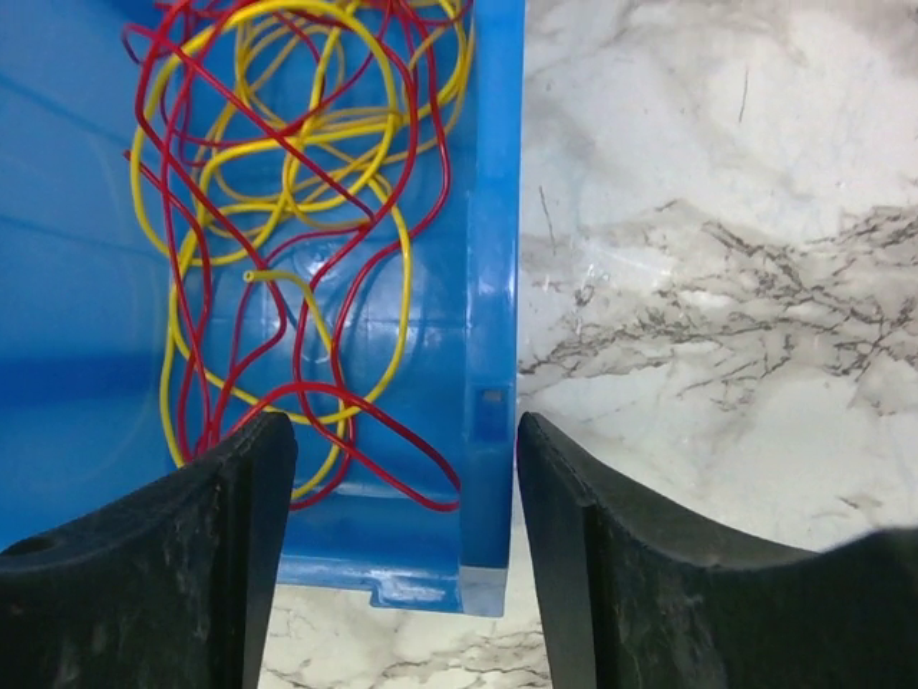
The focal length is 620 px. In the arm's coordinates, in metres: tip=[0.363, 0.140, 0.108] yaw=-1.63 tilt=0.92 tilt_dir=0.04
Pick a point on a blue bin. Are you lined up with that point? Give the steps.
Blue bin: at (22, 272)
Going straight down, the gripper lands at: (443, 406)
Offset right in the image ≈ -0.113 m
Offset up in the image ≈ 0.042 m
Image right, in the arm's axes = (cos(yaw), sin(yaw)) = (cos(-1.63), sin(-1.63)) = (-0.059, -0.998)
Image up, in the arm's axes = (-sin(yaw), cos(yaw)) = (0.998, -0.059)
Move = offset right × image right + offset up × image up = -0.113 × (-0.059, -0.998) + 0.042 × (0.998, -0.059) = (0.049, 0.110) m
Goal = tip + move = (0.363, 0.140) + (0.049, 0.110) = (0.412, 0.250) m
Length of the move = √(0.049² + 0.110²) = 0.120 m
Lined up (within 0.02 m)? 0.120 ≥ 0.02, so no
